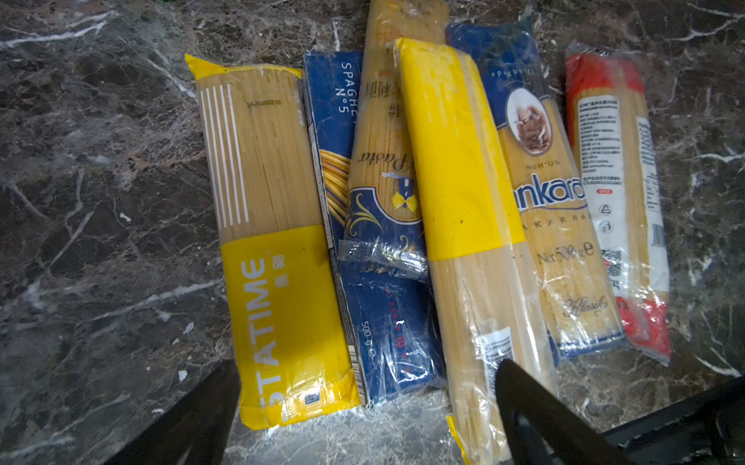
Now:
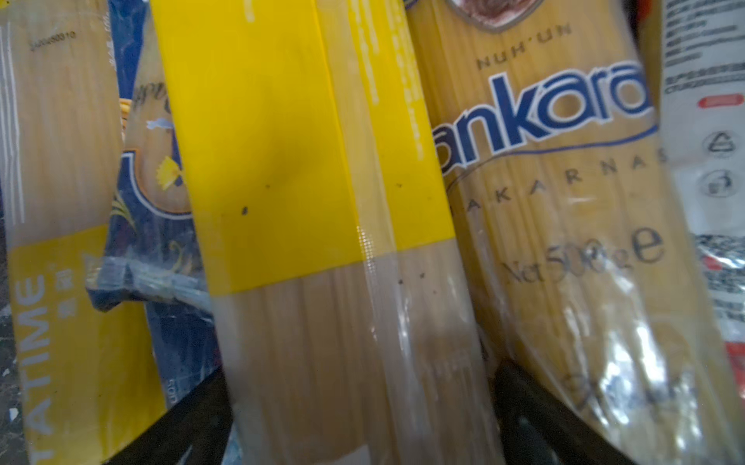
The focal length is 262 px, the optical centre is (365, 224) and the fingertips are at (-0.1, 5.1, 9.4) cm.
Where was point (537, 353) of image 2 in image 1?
[555, 292]
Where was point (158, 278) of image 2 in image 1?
[393, 254]
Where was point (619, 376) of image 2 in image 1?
[583, 298]
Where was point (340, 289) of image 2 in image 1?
[496, 258]
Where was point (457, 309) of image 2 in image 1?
[530, 272]
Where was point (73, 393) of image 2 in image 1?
[293, 336]
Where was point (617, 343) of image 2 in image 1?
[581, 286]
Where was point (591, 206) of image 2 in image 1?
[569, 232]
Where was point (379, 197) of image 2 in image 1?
[504, 220]
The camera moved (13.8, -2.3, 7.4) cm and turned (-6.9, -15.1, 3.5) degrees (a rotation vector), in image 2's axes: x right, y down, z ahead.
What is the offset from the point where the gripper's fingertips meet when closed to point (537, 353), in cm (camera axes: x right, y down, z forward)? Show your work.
Same point in image 1: (555, 292)
Lens distortion: small
With the camera's turn undone = (555, 292) rotated by (6.9, 15.1, -3.5) degrees = (686, 256)
Disparity in x = 686 - 537 = 149 px
Pixels from centre = 686 - 365 = 321 px
Depth = (focal length · move right - pixels from centre · move ahead) / disparity = (262 · 13.8 - 321 · 7.4) / 149 = (3615.6 - 2375.4) / 149 = 1240.2 / 149 = 8.3 cm
Right of the camera ≈ 5.5 cm
Down from the camera ≈ 3.9 cm
Offset = (right, down, depth) - fingertips = (5.5, 3.9, 8.3) - (-0.1, 5.1, 9.4) = (5.6, -1.2, -1.1) cm
Is that point where the fingertips would close? no
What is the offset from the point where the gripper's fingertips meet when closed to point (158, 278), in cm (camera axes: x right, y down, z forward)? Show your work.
Same point in image 1: (393, 254)
Lens distortion: small
With the camera's turn undone = (393, 254) rotated by (6.9, 15.1, -3.5) degrees = (467, 219)
Disparity in x = 467 - 158 = 309 px
Pixels from centre = 467 - 365 = 102 px
Depth = (focal length · move right - pixels from centre · move ahead) / disparity = (262 · 13.8 - 102 · 7.4) / 309 = (3615.6 - 754.8) / 309 = 2860.8 / 309 = 9.3 cm
Right of the camera = (x - centre x) · depth / focal length = (158 - 365) · 9.3 / 262 = -7.3 cm
Down from the camera = (y - centre y) · depth / focal length = (278 - 224) · 9.3 / 262 = 1.9 cm
Offset = (right, down, depth) - fingertips = (-7.3, 1.9, 9.3) - (-0.1, 5.1, 9.4) = (-7.2, -3.2, -0.1) cm
Is that point where the fingertips would close? no
